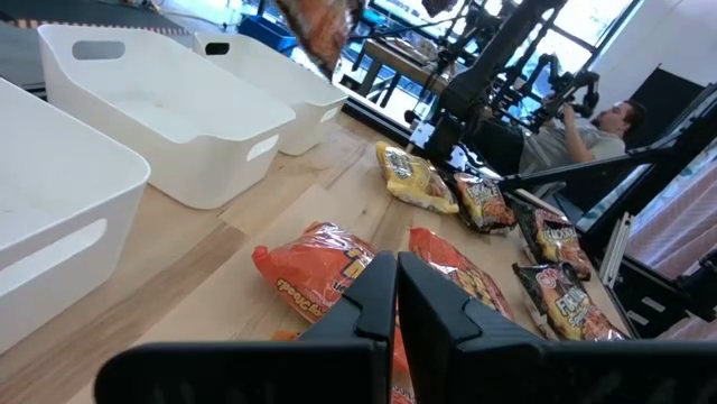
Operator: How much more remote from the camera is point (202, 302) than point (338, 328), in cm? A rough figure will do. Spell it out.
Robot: Nineteen centimetres.
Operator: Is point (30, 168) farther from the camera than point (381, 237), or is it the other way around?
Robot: Point (381, 237).
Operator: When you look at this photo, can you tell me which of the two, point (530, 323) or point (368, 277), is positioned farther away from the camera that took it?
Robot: Point (530, 323).
